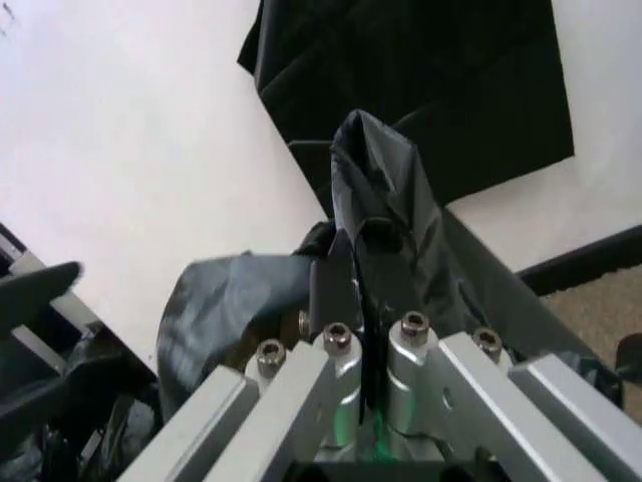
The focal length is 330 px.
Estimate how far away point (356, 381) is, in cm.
8.7
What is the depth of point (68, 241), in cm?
64.6
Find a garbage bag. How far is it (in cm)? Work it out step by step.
Location: (462, 74)
Edges: (263, 101), (567, 101)
Apparent size = 567 - 263 = 304 px
Actual size ~ 35.5 cm
Distance = focal length * actual size / apparent size = 330 * 35.5 / 304 = 38.5 cm
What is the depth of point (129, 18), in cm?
43.3
